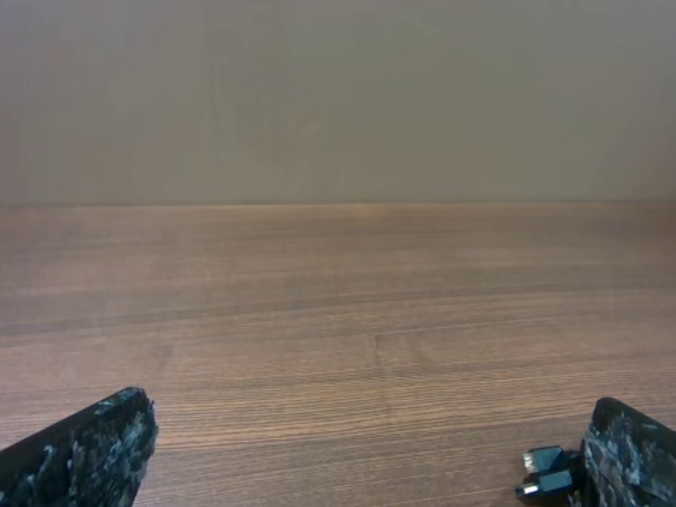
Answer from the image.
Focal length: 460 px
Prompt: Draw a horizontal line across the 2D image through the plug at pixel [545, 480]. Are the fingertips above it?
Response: yes

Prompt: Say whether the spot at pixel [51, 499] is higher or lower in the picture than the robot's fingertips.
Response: lower

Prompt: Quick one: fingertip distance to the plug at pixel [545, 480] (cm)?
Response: 21 cm

